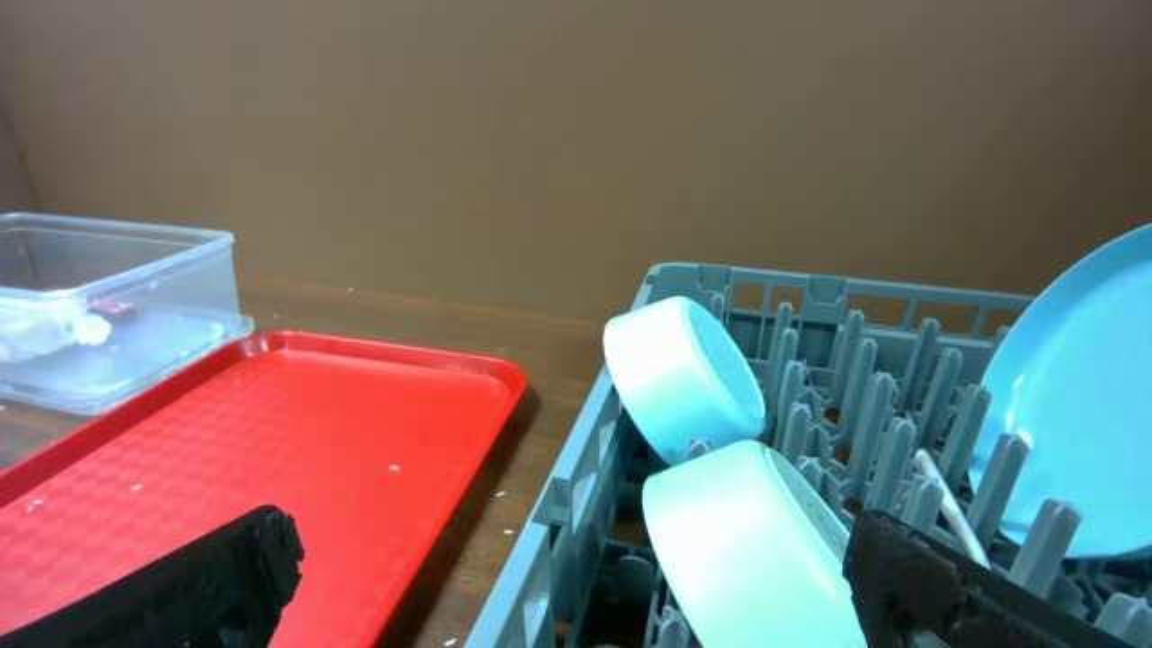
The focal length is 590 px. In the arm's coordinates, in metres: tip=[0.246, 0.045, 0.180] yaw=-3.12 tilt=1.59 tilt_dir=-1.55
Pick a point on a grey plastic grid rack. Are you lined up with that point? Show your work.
Grey plastic grid rack: at (870, 351)
Going straight down, the gripper lands: below the image
Offset right in the image ≈ 0.211 m
Offset up in the image ≈ 0.291 m
Image right, in the arm's axes = (cos(yaw), sin(yaw)) = (cos(-3.12), sin(-3.12)) = (-1.000, -0.022)
Image up, in the arm's axes = (-sin(yaw), cos(yaw)) = (0.022, -1.000)
Move = offset right · image right + offset up · image up = 0.211 · (-1.000, -0.022) + 0.291 · (0.022, -1.000) = (-0.205, -0.296) m
Goal = tip + move = (0.246, 0.045) + (-0.205, -0.296) = (0.041, -0.251) m
Distance to move = √((-0.205)² + (-0.296)²) = 0.360 m
Lined up (within 0.02 m)? 0.360 ≥ 0.02, so no
